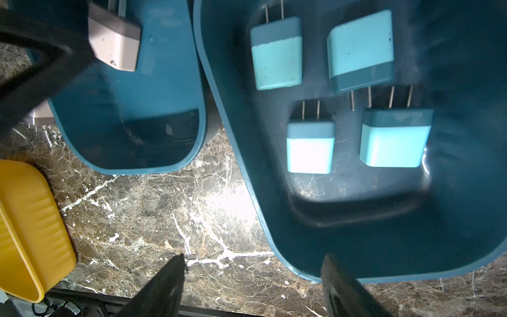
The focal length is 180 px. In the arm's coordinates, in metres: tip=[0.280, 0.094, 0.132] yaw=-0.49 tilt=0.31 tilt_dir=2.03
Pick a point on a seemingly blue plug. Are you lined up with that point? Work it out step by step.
Seemingly blue plug: at (310, 133)
Where the gripper would land: (269, 205)
Offset right in the picture ≈ 0.029 m
Offset up in the picture ≈ 0.053 m
Picture right, in the arm's axes = (cos(yaw), sin(yaw)) = (cos(-0.49), sin(-0.49)) = (0.882, -0.471)
Picture up, in the arm's axes = (-sin(yaw), cos(yaw)) = (0.471, 0.882)
Move = offset right · picture right + offset up · picture up = 0.029 · (0.882, -0.471) + 0.053 · (0.471, 0.882) = (0.051, 0.033) m
Goal = tip + move = (0.280, 0.094) + (0.051, 0.033) = (0.331, 0.127) m
Distance to move = √(0.051² + 0.033²) = 0.061 m
Lined up (within 0.02 m)? 0.061 ≥ 0.02, so no
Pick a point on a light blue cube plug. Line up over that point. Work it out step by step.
Light blue cube plug: at (360, 41)
Where the gripper would land: (269, 205)
Offset right in the picture ≈ 0.058 m
Offset up in the picture ≈ 0.119 m
Picture right, in the arm's axes = (cos(yaw), sin(yaw)) = (cos(-0.49), sin(-0.49)) = (0.882, -0.471)
Picture up, in the arm's axes = (-sin(yaw), cos(yaw)) = (0.471, 0.882)
Move = offset right · picture right + offset up · picture up = 0.058 · (0.882, -0.471) + 0.119 · (0.471, 0.882) = (0.107, 0.078) m
Goal = tip + move = (0.280, 0.094) + (0.107, 0.078) = (0.387, 0.172) m
Distance to move = √(0.107² + 0.078²) = 0.132 m
Lined up before moving (within 0.02 m)? 0.132 ≥ 0.02, so no
